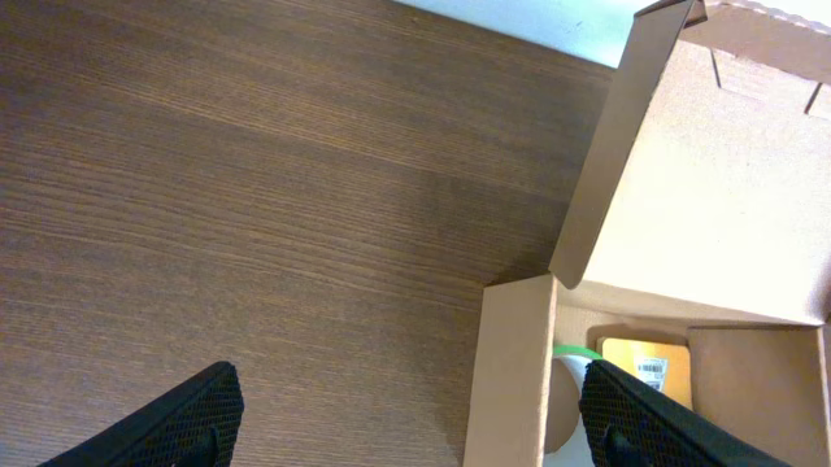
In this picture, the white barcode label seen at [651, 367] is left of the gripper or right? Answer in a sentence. The lateral correction needed for the white barcode label seen at [651, 367] is to the right.
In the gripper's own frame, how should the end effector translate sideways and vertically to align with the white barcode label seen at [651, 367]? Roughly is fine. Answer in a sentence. Move the gripper 7 in to the right and 7 in down.
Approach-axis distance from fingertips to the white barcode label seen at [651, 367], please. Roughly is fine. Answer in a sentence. The forward distance from the fingertips along the approach axis to the white barcode label seen at [651, 367] is 7 in.
